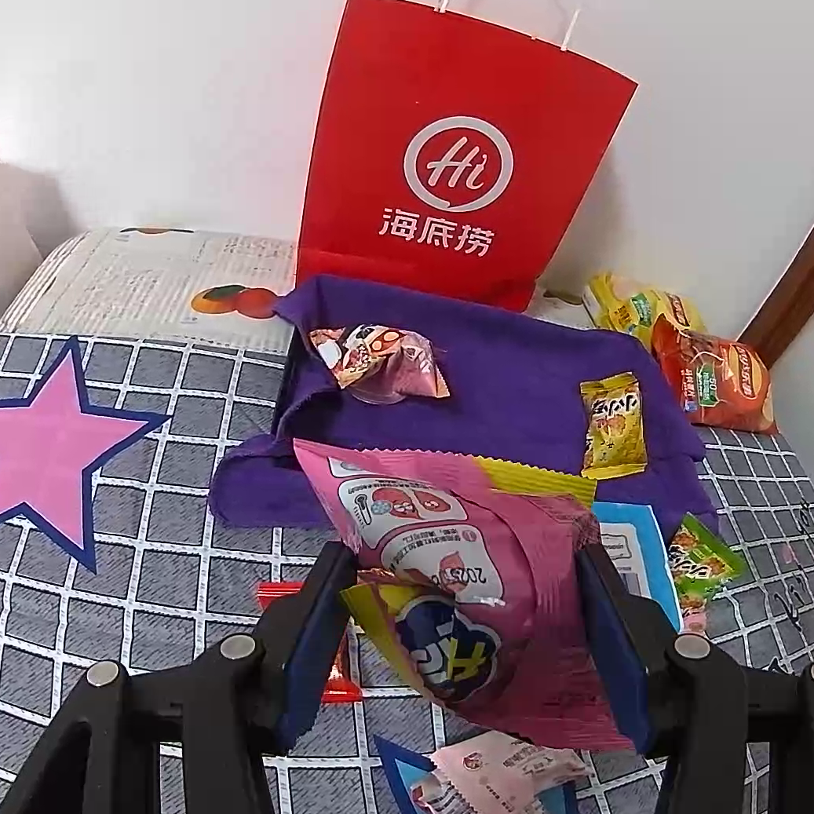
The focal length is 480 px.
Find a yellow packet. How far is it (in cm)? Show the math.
Location: (613, 399)
Endpoints: (612, 376), (614, 477)
Apparent span = sqrt((614 - 612)^2 + (477 - 376)^2) = 101 px
Real span ≈ 8.1 cm
Depth = focal length * real span / apparent span = 480 * 8.1 / 101 = 38.5 cm
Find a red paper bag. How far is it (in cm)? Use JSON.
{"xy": [461, 134], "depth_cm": 30.8}
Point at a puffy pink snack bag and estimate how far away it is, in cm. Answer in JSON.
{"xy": [469, 566], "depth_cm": 10.1}
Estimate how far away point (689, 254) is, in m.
0.568
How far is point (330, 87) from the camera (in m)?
0.265
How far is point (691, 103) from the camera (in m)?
0.400
